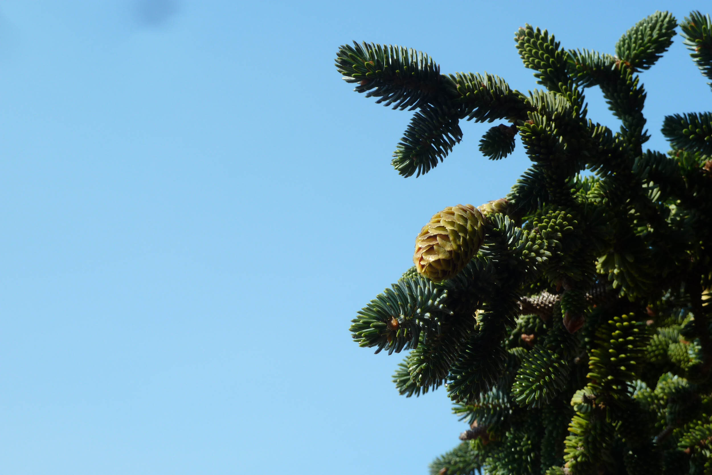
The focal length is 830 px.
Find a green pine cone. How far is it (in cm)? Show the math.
Position in the image: (448, 242)
Endpoints: (421, 274), (476, 209)
Size in the image = √((476 − 421)² + (274 − 209)²) = 85 px
Actual size ≈ 8.5 cm
Depth = focal length × actual size ÷ size in the image = 830 × 8.5 ÷ 85 = 83.0 cm
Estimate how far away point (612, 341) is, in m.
0.913
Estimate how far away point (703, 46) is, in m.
1.051
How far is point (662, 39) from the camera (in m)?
1.084
